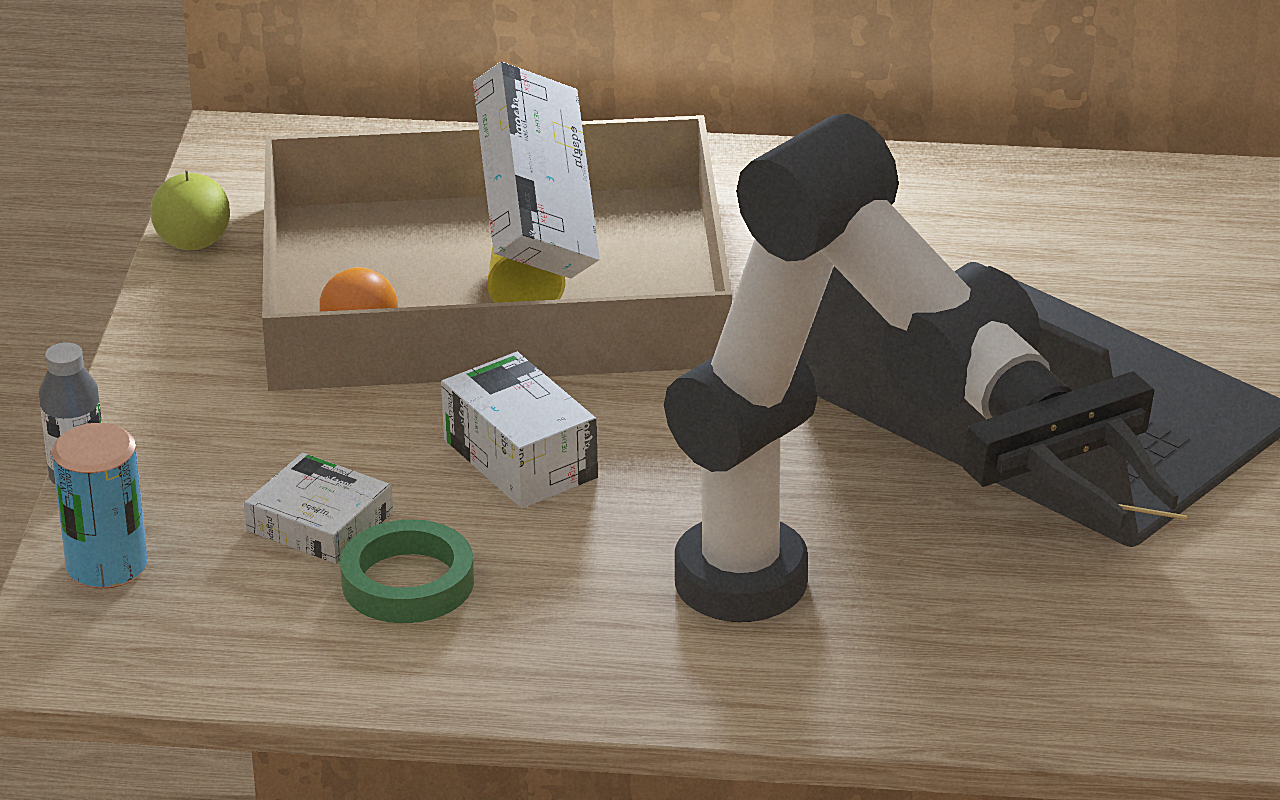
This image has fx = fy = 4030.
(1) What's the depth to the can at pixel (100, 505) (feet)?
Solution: 10.4 ft
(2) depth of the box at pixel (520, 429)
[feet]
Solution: 10.8 ft
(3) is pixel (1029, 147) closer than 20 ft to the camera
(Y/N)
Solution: Y
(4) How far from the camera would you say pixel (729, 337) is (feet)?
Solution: 10.0 ft
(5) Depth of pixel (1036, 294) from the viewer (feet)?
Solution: 11.6 ft
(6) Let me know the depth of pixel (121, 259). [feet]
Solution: 17.5 ft
